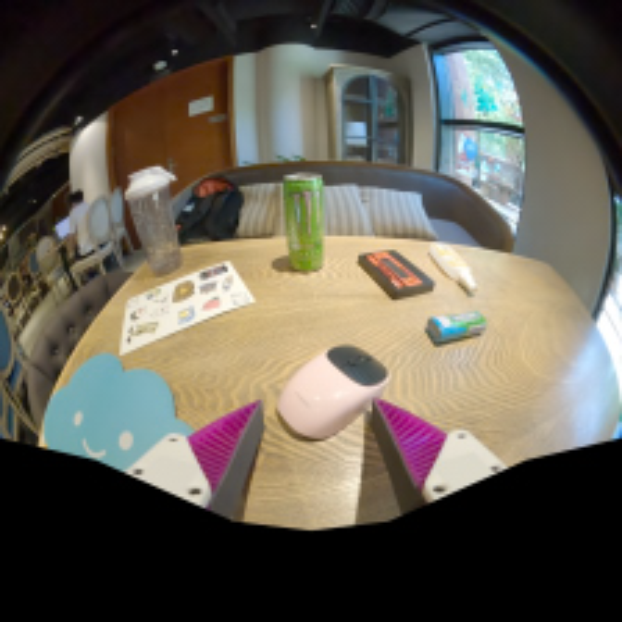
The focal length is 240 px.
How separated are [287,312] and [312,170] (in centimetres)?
122.3

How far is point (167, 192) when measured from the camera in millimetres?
347

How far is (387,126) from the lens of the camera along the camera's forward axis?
6.330 ft

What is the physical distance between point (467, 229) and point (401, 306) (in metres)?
1.184

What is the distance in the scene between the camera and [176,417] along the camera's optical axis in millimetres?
189

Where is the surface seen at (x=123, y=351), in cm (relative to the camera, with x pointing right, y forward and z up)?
(-26.0, 25.6, -5.7)

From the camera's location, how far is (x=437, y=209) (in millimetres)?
1225

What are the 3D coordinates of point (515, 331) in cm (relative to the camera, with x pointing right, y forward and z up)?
(29.9, 25.8, -3.1)

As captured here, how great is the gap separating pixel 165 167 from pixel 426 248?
308.2 cm

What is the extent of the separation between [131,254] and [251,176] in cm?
242.3

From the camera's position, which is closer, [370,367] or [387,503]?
[387,503]

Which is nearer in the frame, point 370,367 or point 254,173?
point 370,367

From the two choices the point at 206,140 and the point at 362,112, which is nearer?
the point at 362,112

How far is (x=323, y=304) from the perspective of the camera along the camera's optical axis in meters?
0.324

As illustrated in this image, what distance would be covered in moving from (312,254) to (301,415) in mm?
258

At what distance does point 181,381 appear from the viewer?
225 mm

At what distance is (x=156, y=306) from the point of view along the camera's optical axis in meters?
0.333

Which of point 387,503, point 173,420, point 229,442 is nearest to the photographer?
point 229,442

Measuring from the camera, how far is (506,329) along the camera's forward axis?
0.866 ft

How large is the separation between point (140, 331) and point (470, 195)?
1.536 metres

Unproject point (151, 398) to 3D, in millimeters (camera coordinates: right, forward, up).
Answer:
(-168, 201, -93)

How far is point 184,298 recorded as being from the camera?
345mm

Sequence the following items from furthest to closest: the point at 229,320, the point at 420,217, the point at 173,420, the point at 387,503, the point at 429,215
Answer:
the point at 429,215 > the point at 420,217 > the point at 229,320 > the point at 173,420 > the point at 387,503
